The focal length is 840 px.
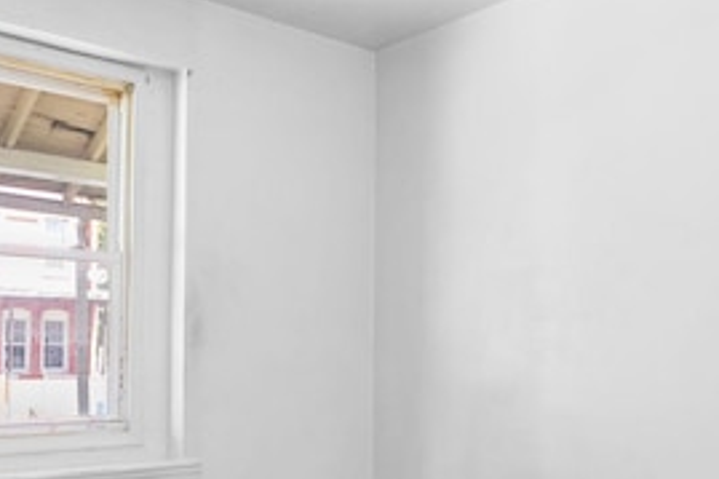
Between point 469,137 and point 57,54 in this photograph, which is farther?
point 469,137

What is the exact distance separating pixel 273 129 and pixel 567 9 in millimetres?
1333

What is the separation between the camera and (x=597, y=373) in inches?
134

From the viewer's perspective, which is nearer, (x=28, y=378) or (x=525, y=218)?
(x=28, y=378)

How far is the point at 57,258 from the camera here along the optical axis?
3253 mm

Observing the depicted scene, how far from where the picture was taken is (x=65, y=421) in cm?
321

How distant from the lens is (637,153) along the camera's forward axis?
3.42 meters

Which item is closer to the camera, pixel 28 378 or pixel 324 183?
pixel 28 378

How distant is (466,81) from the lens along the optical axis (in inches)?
159

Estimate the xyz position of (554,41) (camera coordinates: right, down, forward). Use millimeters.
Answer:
(788, -794, 3741)

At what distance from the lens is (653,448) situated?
10.5 feet

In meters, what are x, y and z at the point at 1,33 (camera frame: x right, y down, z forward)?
(-1.35, -0.76, 3.16)

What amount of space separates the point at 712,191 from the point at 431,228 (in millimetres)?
1284

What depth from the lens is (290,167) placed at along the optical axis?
13.1 ft

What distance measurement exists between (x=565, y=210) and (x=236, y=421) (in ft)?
5.46

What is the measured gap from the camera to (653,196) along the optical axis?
3347 mm

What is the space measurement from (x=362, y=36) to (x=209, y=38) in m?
0.83

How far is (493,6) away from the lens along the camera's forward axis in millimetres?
3984

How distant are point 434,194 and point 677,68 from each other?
1177 mm

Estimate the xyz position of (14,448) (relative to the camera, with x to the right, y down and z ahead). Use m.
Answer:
(-1.32, 0.79, 3.00)

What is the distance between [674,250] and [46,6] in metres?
2.52
